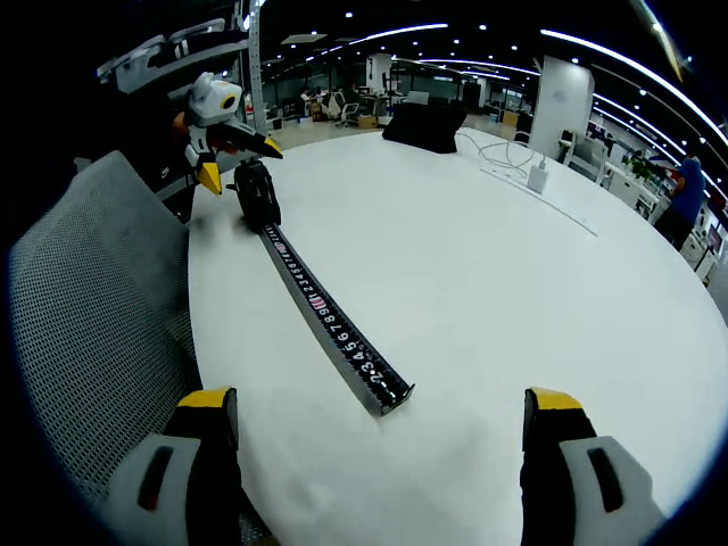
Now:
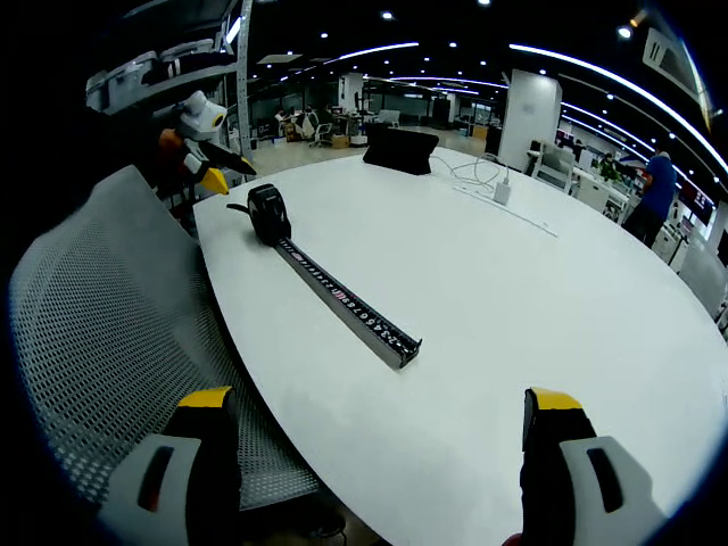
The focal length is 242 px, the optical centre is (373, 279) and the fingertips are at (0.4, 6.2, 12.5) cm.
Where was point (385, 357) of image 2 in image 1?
[365, 397]
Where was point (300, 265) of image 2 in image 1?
[281, 259]
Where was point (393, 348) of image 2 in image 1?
[373, 391]
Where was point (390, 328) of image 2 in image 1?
[376, 358]
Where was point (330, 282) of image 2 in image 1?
[310, 284]
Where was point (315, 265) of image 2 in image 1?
[298, 260]
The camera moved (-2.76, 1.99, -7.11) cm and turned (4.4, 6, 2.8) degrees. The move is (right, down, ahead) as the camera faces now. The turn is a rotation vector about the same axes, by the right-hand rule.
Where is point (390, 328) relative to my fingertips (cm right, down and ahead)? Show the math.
Same point in image 1: (376, 358)
Lens distortion: small
Corrected for the turn = (376, 358) rotated by (-4.4, -6, -2.8) degrees = (355, 380)
Parallax in y = 380 − 328 = 52 px
Pixels from centre = 380 − 279 = 101 px
Depth = (focal length × move down − pixels from centre × move ahead) / parallax = (242 × 1.99 − 101 × (-7.11)) / 52 = (481.58 − (-718.11)) / 52 = 1199.69 / 52 = 23.1 cm
Right of the camera = (x − centre x) × depth / focal length = (390 − 373) × 23.1 / 242 = 1.6 cm
Down from the camera = (y − centre y) × depth / focal length = (328 − 279) × 23.1 / 242 = 4.7 cm
Offset = (right, down, depth) − fingertips = (1.6, 4.7, 23.1) − (0.4, 6.2, 12.5) = (1.2, -1.5, 10.6) cm
Between the fingers? no
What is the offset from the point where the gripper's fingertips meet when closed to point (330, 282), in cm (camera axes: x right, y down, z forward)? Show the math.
Same point in image 1: (310, 284)
Lens distortion: small
Corrected for the turn = (310, 284) rotated by (-4.4, -6, -2.8) degrees = (282, 307)
Parallax in x = 282 − 330 = -48 px
Pixels from centre = 282 − 373 = -91 px
Depth = (focal length × move right − pixels from centre × move ahead) / parallax = (242 × (-2.76) − (-91) × (-7.11)) / (-48) = (-667.92 − 647.01) / (-48) = -1314.93 / (-48) = 27.4 cm
Right of the camera = (x − centre x) × depth / focal length = (330 − 373) × 27.4 / 242 = -4.9 cm
Down from the camera = (y − centre y) × depth / focal length = (282 − 279) × 27.4 / 242 = 0.3 cm
Offset = (right, down, depth) − fingertips = (-4.9, 0.3, 27.4) − (0.4, 6.2, 12.5) = (-5.3, -5.9, 14.9) cm
Between the fingers? no
